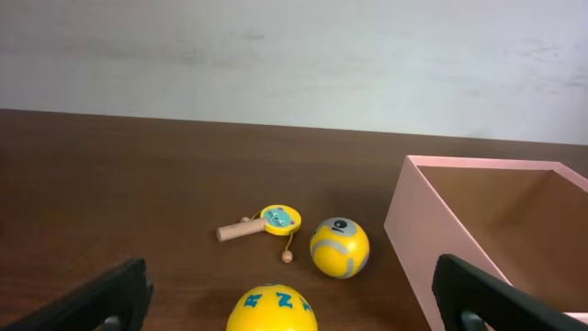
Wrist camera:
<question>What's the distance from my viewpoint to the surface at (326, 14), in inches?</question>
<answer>20.5 inches</answer>
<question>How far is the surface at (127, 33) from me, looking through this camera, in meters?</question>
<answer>0.516 meters</answer>
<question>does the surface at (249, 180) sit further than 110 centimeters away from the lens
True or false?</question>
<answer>false</answer>
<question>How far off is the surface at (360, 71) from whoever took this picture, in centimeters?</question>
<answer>57.3 centimeters</answer>
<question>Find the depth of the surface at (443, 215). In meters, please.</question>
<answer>0.253 meters</answer>
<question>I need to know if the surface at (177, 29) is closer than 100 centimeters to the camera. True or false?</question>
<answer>true</answer>
